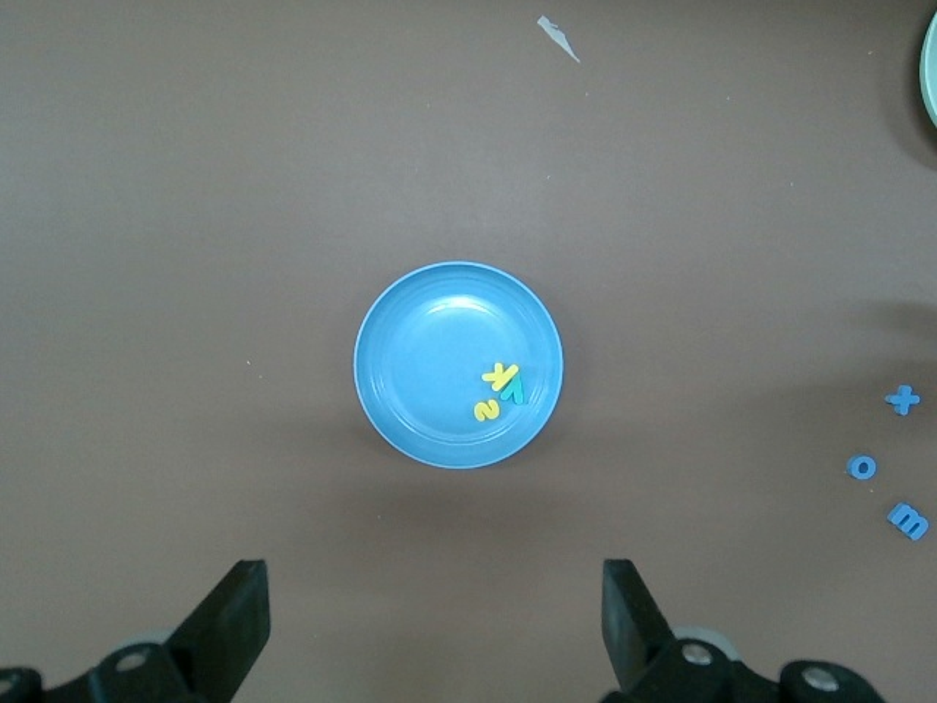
The along-axis distance from the fingertips to the blue plate near (457, 350) works out to 393 millimeters.
